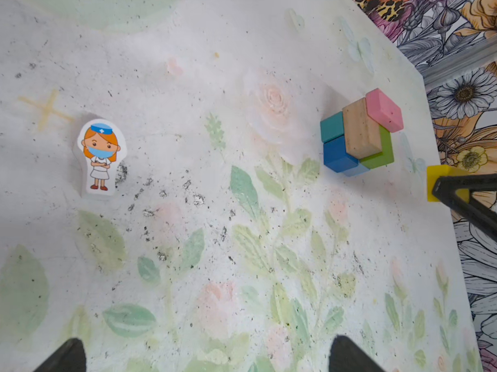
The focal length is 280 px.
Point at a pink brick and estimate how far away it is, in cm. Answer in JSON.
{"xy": [384, 110], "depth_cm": 32.2}
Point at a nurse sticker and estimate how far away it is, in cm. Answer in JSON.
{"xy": [100, 143], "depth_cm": 18.5}
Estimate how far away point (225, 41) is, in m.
0.302
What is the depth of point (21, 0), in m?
0.189
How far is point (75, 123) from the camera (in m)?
0.193
